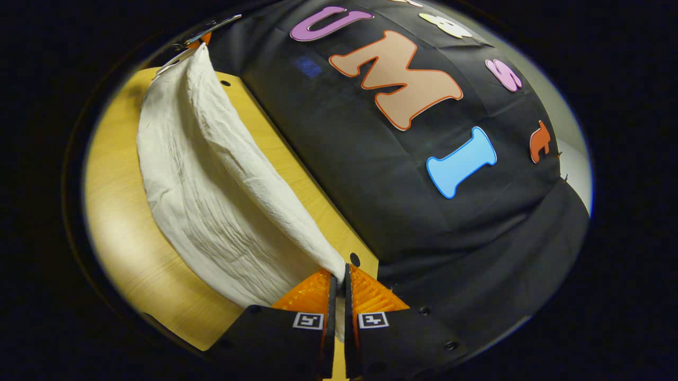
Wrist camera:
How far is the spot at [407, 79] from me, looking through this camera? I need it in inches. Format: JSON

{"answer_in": 14.4}

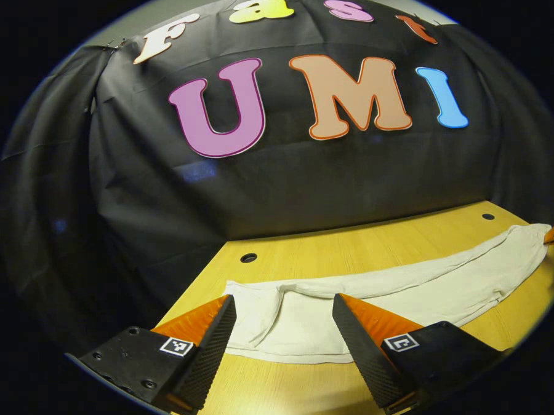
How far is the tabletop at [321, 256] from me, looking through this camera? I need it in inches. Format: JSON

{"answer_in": 19.1}

